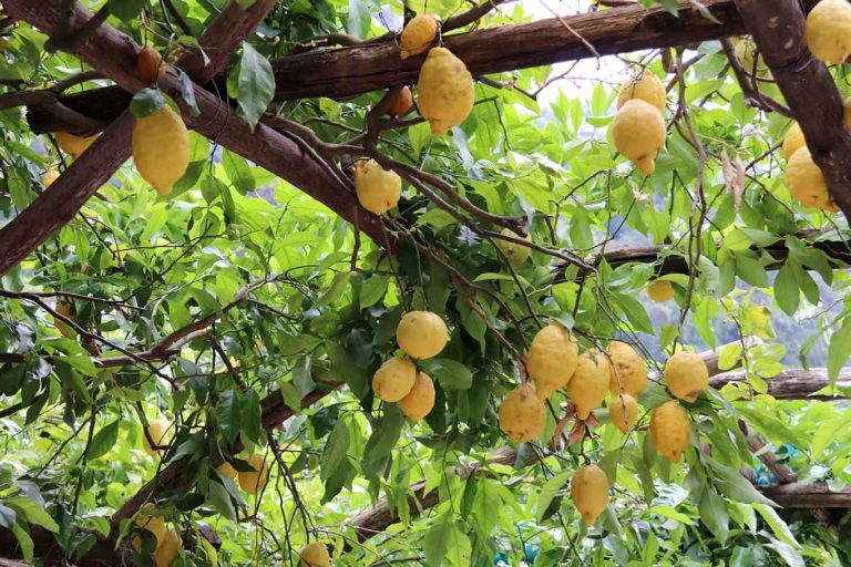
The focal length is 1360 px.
Prompt: Can the hand, opened 0.35 feet, get around the green leaf at 255,84?
A) No
B) Yes
Response: B)

Prompt: Determine the length of the green leaf at 255,84.
Response: 0.4 feet.

Prompt: 0.33 feet of clearance, enough for the ripe lemon at 161,148?
A) No
B) Yes
Response: B)

Prompt: Tell me the distance from the viewpoint to the green leaf at 255,84.
A) 2.7 feet
B) 5.6 feet
C) 1.3 feet
D) 0.7 feet
Response: B)

